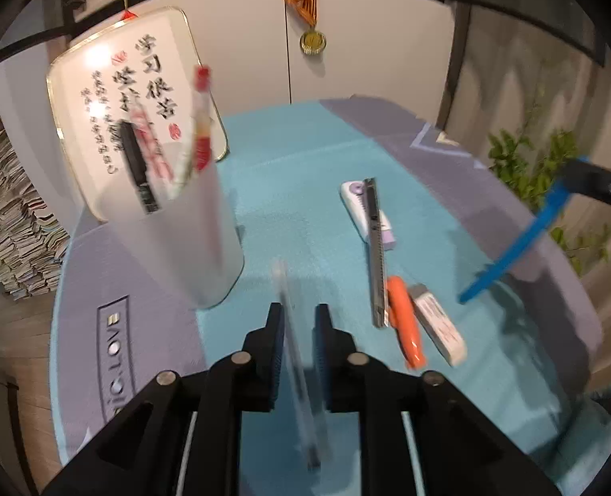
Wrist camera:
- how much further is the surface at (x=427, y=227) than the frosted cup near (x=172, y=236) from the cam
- Approximately 10.1 cm.
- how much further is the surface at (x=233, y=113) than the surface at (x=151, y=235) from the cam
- Approximately 42.5 cm.
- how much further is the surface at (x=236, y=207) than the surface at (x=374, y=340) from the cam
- Approximately 7.8 cm.
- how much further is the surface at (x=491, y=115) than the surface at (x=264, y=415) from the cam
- Approximately 41.9 cm.
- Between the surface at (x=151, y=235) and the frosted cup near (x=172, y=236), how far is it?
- Approximately 1.1 cm.
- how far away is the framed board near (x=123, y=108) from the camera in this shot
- Maybe 18.4 cm.
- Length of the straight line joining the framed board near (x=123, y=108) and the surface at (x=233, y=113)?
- roughly 38.0 cm
